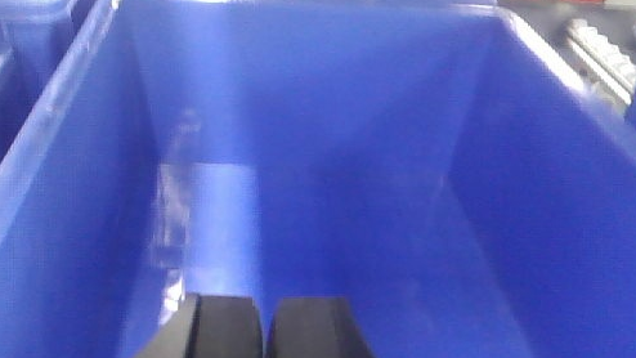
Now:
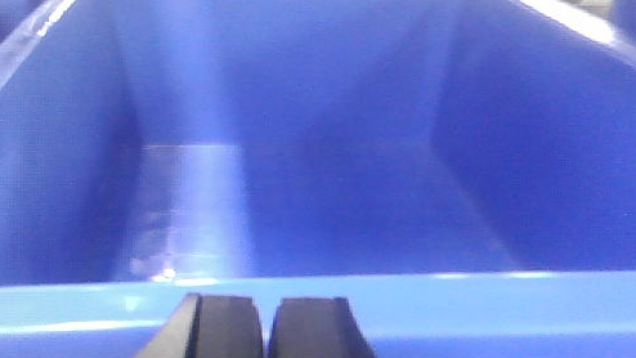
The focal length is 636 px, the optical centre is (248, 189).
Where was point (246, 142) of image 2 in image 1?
[262, 164]
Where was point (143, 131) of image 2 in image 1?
[160, 150]
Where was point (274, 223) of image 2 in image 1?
[284, 268]
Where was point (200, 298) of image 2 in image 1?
on the gripper
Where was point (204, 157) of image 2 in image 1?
[218, 183]
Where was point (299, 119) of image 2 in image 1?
[315, 147]
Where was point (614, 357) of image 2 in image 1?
out of view
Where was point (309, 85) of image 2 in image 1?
[328, 117]
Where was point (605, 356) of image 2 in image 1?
out of view
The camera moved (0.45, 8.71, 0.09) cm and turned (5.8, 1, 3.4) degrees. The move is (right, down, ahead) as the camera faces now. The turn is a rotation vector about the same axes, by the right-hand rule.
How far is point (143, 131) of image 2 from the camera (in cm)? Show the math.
Same point in image 1: (160, 150)
Lens distortion: small
Without the rotation = (160, 150) rotated by (-5.8, -1, -3.4) degrees = (148, 220)
Parallax in y = 220 - 131 = 89 px
Pixels from centre = 220 - 189 = 31 px
Depth = (focal length · move down - pixels from centre · move ahead) / parallax = (636 · 8.71 - 31 · 0.09) / 89 = (5539.56 - 2.79) / 89 = 5536.77 / 89 = 62.2 cm
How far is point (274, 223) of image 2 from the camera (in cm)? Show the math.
Same point in image 1: (284, 268)
Lens distortion: small
Without the rotation = (284, 268) rotated by (-5.8, -1, -3.4) degrees = (280, 332)
Parallax in y = 332 - 223 = 109 px
Pixels from centre = 332 - 189 = 143 px
Depth = (focal length · move down - pixels from centre · move ahead) / parallax = (636 · 8.71 - 143 · 0.09) / 109 = (5539.56 - 12.87) / 109 = 5526.69 / 109 = 50.7 cm
